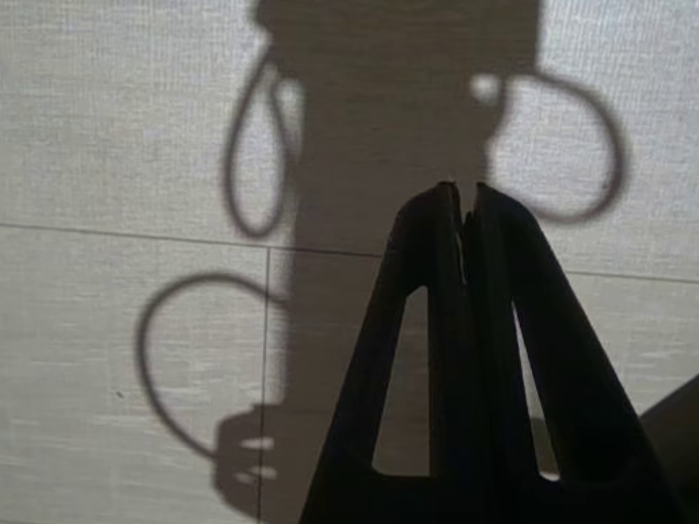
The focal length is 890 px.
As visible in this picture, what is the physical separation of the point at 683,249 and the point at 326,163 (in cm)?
19.2

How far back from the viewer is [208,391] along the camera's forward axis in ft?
1.649

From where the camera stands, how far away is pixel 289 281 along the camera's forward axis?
47.3 centimetres

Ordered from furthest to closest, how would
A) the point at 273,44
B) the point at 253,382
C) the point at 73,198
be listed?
the point at 253,382, the point at 73,198, the point at 273,44

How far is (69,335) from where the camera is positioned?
49.3 cm

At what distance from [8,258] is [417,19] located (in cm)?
24.9

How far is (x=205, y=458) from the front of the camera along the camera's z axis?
0.521 m

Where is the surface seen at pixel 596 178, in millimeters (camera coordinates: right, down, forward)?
(126, -43, 444)

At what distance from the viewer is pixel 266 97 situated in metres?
0.436

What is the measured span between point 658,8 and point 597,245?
122 millimetres

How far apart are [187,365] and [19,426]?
0.362 ft

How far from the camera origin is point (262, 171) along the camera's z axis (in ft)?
1.479

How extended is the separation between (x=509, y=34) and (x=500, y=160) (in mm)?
63

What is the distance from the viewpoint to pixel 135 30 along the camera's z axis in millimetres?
427

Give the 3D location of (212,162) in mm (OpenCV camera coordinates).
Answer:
(-69, -51, 450)

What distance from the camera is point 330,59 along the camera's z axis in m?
0.428

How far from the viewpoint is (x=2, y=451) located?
1.731ft

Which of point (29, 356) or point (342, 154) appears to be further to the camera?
point (29, 356)

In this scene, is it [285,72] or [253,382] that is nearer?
[285,72]

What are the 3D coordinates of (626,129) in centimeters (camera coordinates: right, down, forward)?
(13.8, -6.6, 43.4)

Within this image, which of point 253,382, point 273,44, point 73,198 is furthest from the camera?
point 253,382

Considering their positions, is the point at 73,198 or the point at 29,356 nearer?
the point at 73,198

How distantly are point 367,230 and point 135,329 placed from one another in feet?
0.461
